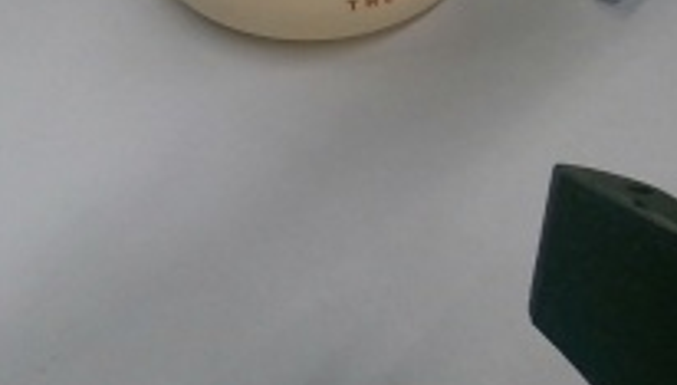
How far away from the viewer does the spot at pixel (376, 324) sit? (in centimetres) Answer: about 16.0 centimetres
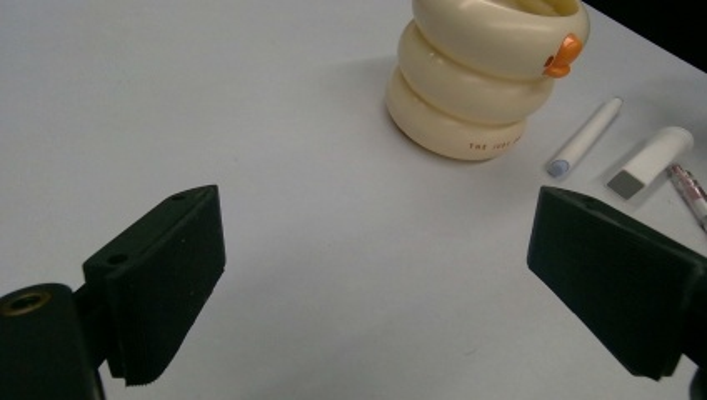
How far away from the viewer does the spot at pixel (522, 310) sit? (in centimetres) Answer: about 18.8 centimetres
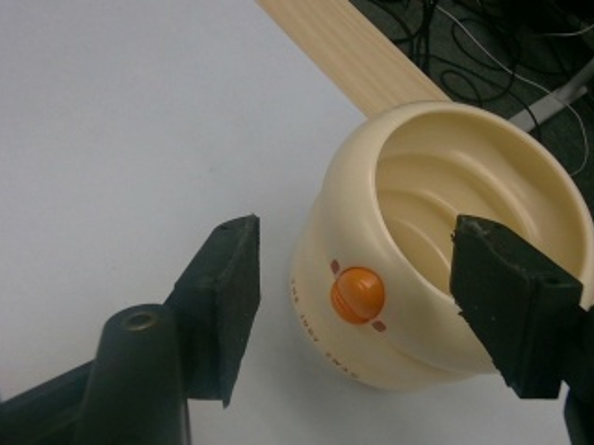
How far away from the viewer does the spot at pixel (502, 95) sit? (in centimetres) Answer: about 127.0 centimetres
